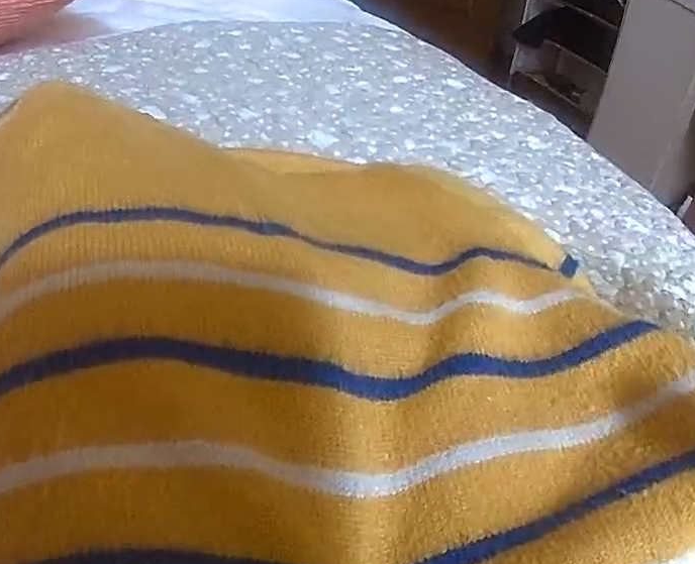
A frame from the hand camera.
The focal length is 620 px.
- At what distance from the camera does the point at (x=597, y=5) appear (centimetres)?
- 182.5 centimetres.
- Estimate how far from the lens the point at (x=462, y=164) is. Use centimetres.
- Approximately 36.5 centimetres.
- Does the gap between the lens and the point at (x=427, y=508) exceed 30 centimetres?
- No
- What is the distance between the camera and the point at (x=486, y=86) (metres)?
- The point at (x=486, y=86) sits about 0.511 metres away.
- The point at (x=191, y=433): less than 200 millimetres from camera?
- Yes
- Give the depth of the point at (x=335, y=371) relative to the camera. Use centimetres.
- It's 12.8 centimetres away.
